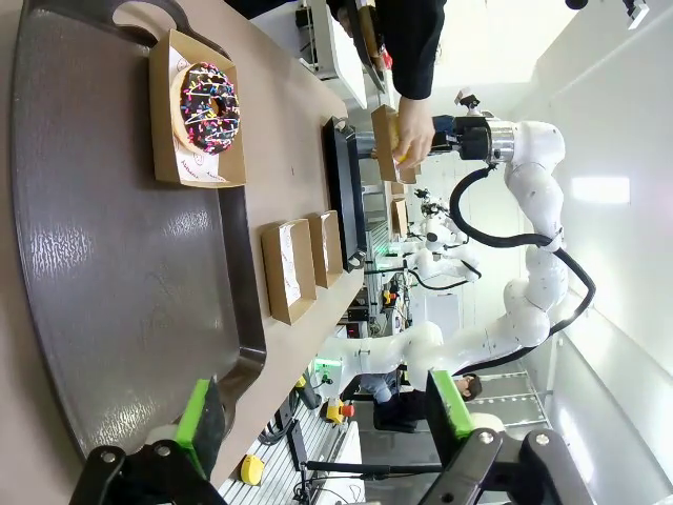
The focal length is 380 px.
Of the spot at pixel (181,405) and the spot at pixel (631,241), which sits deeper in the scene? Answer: Comparing the spot at pixel (631,241) and the spot at pixel (181,405), the more distant object is the spot at pixel (631,241).
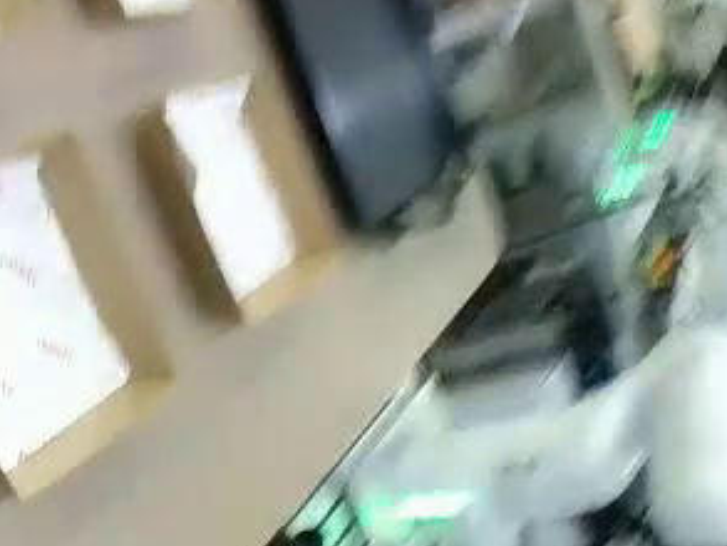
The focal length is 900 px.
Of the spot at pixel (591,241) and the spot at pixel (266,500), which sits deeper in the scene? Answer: Comparing the spot at pixel (266,500) and the spot at pixel (591,241), the more distant object is the spot at pixel (591,241).
